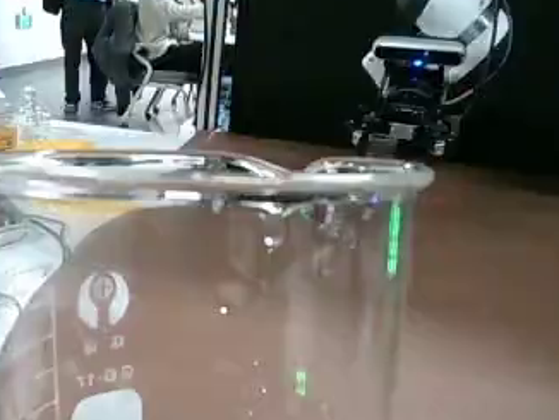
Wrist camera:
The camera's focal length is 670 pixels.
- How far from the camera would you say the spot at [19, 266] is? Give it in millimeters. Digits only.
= 126
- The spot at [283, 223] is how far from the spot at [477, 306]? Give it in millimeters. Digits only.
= 658
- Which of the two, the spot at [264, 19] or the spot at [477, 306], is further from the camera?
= spot at [264, 19]
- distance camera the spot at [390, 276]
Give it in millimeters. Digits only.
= 154
